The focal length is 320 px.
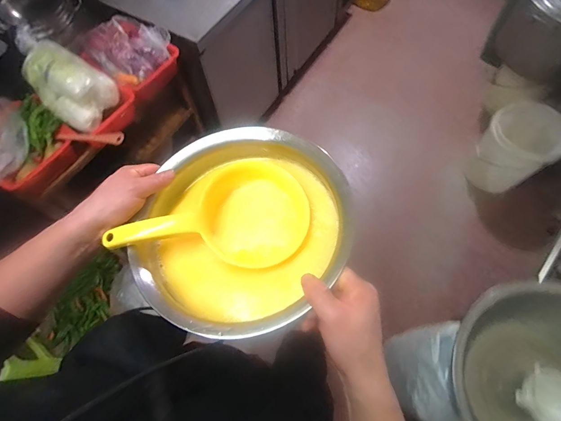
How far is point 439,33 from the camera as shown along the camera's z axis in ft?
6.937

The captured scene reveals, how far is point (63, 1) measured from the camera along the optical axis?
116.1cm

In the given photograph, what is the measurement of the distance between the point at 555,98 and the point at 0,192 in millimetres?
2367

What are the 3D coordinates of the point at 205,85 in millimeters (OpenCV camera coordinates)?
(-292, -484, 1226)

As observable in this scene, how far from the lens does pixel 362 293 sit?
1.104 ft

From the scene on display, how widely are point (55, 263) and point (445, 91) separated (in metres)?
2.194

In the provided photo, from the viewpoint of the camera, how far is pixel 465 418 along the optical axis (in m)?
0.781

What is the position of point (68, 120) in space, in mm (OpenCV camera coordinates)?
(-649, -276, 967)

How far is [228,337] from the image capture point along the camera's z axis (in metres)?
0.345

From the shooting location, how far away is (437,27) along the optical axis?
2117mm

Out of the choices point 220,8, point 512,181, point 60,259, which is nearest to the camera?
point 60,259

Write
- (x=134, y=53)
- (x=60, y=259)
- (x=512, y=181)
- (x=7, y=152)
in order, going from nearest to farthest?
1. (x=60, y=259)
2. (x=7, y=152)
3. (x=134, y=53)
4. (x=512, y=181)

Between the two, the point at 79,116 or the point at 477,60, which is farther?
the point at 477,60

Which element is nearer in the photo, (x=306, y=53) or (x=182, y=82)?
(x=182, y=82)

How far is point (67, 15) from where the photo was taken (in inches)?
44.62

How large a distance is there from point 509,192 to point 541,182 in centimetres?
13.2

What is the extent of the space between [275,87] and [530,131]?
1.179 meters

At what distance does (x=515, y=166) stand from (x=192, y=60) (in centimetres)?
147.2

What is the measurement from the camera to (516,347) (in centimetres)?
73.4

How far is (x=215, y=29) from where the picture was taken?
112.0 cm

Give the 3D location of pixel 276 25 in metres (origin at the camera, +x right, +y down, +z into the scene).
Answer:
(-0.019, -0.835, 1.430)

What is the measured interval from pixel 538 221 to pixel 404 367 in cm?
102.5

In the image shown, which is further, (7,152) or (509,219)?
(509,219)
